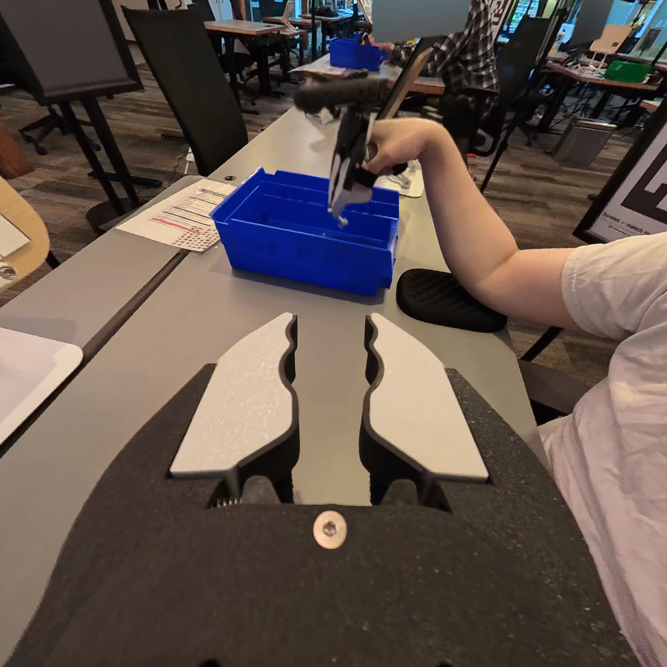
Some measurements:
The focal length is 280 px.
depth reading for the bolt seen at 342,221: 48.9 cm
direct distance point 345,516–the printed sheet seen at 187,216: 70.0 cm
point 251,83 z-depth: 452.6 cm
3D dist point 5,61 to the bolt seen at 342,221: 346.5 cm
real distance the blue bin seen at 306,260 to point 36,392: 37.5 cm
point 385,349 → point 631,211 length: 80.9 cm
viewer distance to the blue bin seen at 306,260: 44.9 cm
